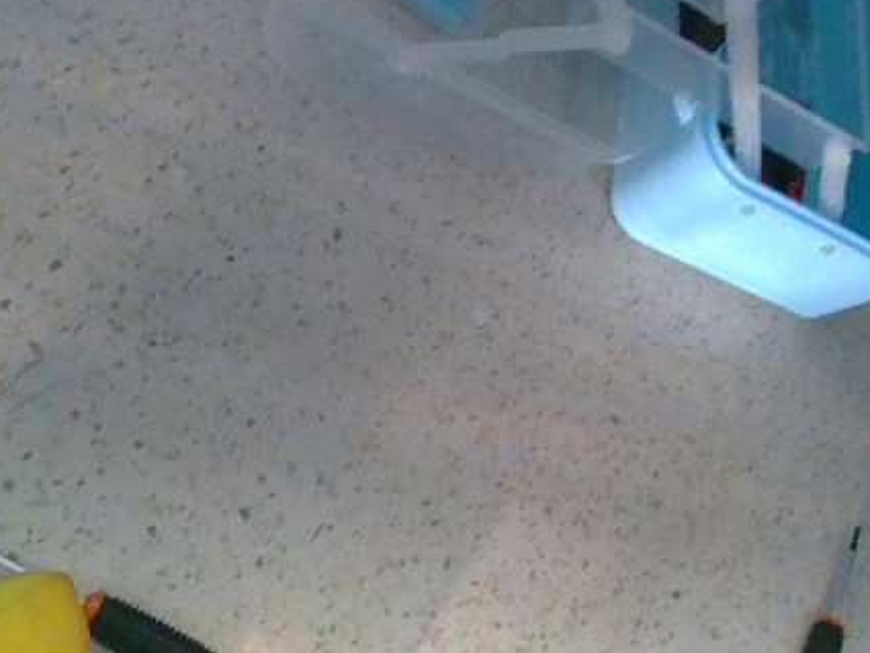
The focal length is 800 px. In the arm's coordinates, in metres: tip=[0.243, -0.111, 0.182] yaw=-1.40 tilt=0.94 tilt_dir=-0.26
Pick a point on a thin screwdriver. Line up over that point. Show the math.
Thin screwdriver: at (123, 627)
Spot straight below the gripper: (186, 617)
Gap right in the picture ≈ -0.018 m
Gap up in the picture ≈ -0.003 m
Picture right, in the arm's axes = (cos(yaw), sin(yaw)) = (cos(-1.40), sin(-1.40)) = (0.170, -0.985)
Picture up, in the arm's axes = (-sin(yaw), cos(yaw)) = (0.985, 0.170)
Move = gap right × picture right + gap up × picture up = -0.018 × (0.170, -0.985) + (-0.003) × (0.985, 0.170) = (-0.006, 0.017) m
New position = tip + move = (0.243, -0.111) + (-0.006, 0.017) = (0.237, -0.094) m
Length of the move = √((-0.006)² + 0.017²) = 0.018 m
Lined up already (within 0.02 m)? 0.018 < 0.02, so yes
